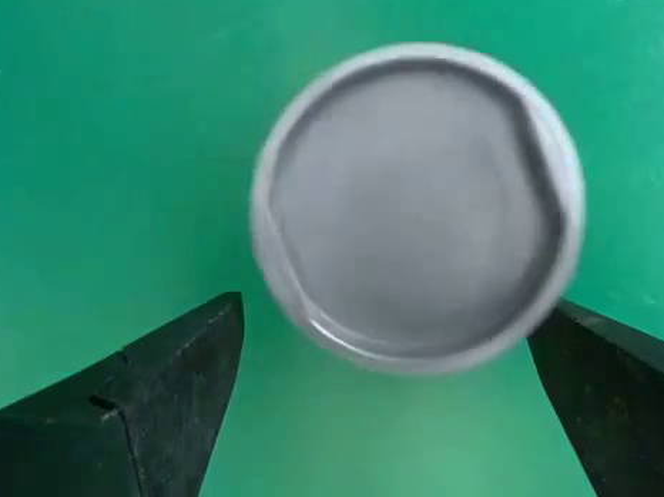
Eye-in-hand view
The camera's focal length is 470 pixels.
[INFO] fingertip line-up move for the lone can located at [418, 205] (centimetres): right: 0.3, up: 2.9
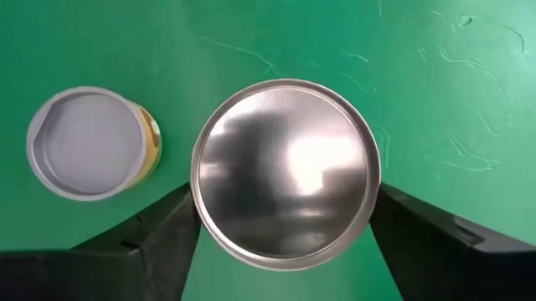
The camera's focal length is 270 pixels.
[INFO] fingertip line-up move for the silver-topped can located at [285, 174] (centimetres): left: 0.3, up: 1.0
